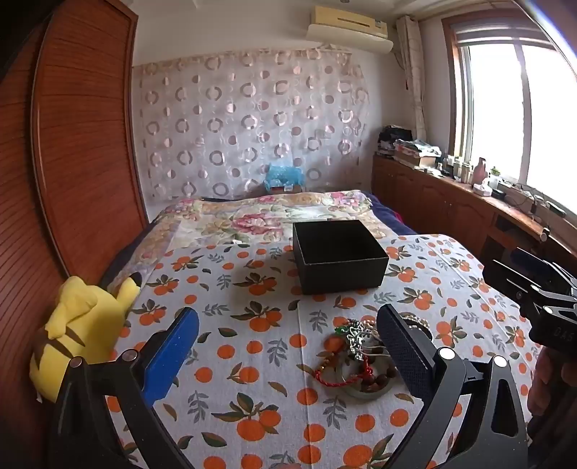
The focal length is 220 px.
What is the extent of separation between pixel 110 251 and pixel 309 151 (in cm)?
189.8

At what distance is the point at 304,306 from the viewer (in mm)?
300

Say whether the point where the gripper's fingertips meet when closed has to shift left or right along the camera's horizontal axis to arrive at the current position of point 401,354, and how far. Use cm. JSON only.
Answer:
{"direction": "right", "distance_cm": 4.7}

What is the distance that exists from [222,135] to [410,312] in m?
2.08

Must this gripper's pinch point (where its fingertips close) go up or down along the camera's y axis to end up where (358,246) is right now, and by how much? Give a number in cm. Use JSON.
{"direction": "up", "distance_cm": 3.3}

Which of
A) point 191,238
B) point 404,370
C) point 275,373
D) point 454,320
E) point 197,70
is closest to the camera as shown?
point 404,370

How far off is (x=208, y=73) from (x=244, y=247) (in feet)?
6.62

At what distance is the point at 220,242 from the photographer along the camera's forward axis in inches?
39.68

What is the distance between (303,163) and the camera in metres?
2.11

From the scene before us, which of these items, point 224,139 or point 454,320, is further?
point 224,139

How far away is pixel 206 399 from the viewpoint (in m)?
0.18

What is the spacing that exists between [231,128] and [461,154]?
216.8cm

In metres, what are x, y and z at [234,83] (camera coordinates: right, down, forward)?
(-0.491, -1.489, 1.595)

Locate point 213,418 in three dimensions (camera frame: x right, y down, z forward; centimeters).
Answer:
(-7.4, 17.1, 16.1)

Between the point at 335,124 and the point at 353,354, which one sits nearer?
the point at 353,354

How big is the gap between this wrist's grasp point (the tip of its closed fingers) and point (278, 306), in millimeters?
178

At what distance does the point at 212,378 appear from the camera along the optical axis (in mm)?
202

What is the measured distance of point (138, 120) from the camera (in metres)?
1.55

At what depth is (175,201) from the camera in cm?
205.0

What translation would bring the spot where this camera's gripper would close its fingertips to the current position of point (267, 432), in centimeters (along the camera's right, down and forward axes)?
(-1.9, 14.1, 2.2)

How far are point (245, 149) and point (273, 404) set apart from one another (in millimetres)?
2105

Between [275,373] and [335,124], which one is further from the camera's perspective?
[335,124]

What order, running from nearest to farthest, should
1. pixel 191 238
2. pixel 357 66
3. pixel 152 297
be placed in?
pixel 152 297, pixel 191 238, pixel 357 66

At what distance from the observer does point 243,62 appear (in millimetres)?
1500

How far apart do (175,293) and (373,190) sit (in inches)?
93.19

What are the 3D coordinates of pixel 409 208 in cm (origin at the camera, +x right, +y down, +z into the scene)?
(106.5, -32.3, 173.0)

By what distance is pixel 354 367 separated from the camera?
21.5 cm
